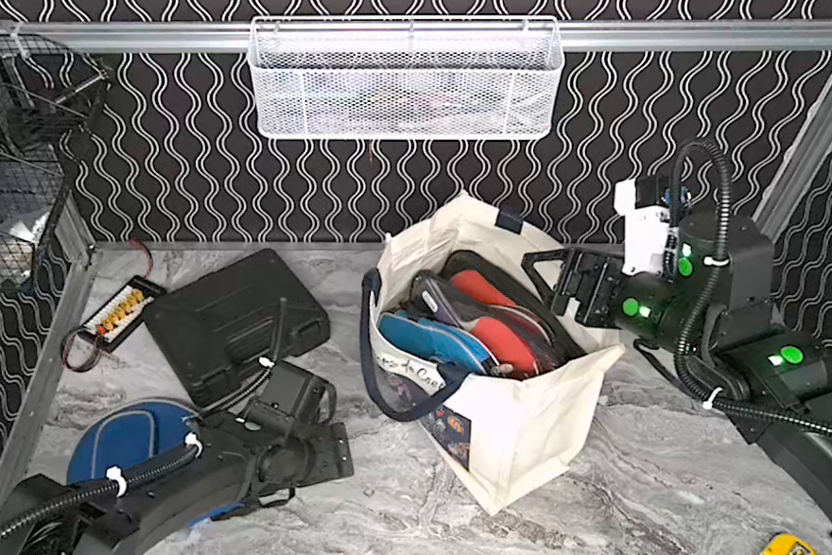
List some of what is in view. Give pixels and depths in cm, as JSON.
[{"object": "teal paddle case", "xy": [415, 336], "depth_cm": 95.5}, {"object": "cream canvas tote bag", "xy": [465, 335], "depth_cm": 87.8}, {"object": "dark grey paddle case", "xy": [473, 285], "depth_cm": 99.4}, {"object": "red paddle case", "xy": [517, 335], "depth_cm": 87.8}, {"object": "black plastic case", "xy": [200, 327], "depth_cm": 104.7}]
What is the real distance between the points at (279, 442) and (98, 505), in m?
0.217
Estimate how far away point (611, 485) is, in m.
0.952
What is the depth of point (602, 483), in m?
0.955
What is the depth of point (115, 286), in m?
1.171
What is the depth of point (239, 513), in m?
0.919
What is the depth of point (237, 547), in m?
0.902
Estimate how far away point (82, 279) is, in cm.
123.4
